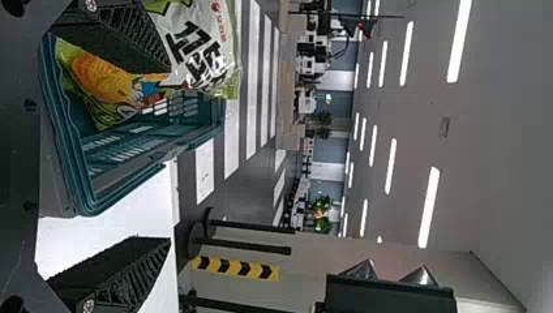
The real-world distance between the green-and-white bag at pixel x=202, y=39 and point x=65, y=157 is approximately 207 millimeters.
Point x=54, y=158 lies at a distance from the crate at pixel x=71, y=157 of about 9 millimeters.
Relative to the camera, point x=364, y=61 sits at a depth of 11367 millimeters.
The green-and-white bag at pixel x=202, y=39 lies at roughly 330 millimeters from the camera.
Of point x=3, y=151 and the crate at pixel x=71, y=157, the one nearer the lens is point x=3, y=151.
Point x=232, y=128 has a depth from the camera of 3423 millimeters.
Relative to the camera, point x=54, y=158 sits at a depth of 182 millimeters.
